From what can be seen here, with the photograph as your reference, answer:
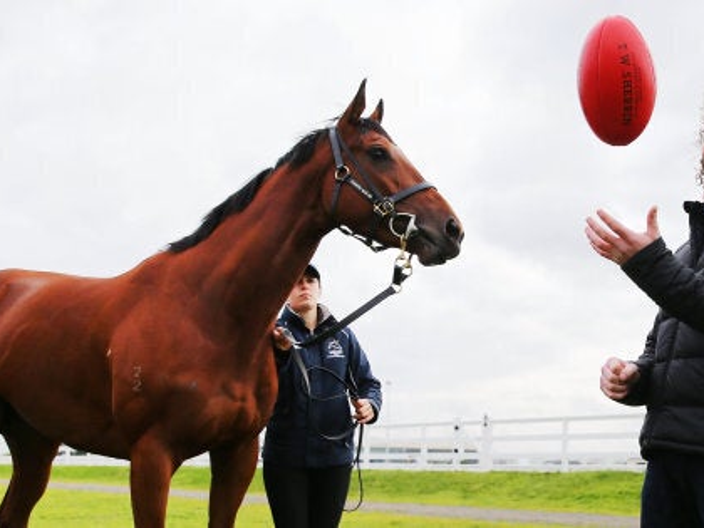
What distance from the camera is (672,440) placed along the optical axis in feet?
8.41

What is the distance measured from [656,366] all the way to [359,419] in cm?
230

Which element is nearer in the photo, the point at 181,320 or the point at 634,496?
the point at 181,320

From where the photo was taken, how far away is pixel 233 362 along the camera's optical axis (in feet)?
13.0

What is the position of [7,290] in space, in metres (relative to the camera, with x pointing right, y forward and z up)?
(-2.13, 5.39, -0.17)

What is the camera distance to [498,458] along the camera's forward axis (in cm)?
1904

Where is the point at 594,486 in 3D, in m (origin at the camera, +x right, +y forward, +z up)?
(4.22, 14.91, -3.89)

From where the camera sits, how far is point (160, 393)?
12.5 feet

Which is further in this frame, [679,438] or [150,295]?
[150,295]

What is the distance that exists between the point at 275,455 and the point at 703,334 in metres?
2.60

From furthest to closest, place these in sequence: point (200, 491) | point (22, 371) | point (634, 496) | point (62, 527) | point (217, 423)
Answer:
1. point (200, 491)
2. point (634, 496)
3. point (62, 527)
4. point (22, 371)
5. point (217, 423)

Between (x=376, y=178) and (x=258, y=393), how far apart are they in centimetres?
115

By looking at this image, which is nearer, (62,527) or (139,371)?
(139,371)

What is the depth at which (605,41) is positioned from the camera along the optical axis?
158 inches

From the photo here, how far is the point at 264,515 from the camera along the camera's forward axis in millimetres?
11563

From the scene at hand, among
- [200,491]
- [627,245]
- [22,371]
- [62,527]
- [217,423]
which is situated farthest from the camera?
[200,491]

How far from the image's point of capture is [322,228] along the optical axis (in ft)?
13.6

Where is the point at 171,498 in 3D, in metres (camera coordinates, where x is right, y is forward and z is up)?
(-3.20, 15.44, -4.17)

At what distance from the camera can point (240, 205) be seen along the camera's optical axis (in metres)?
4.31

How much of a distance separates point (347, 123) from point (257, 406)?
1420 mm

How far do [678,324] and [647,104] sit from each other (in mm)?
1563

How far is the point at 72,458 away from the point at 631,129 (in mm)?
29318

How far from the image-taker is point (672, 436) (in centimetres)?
256
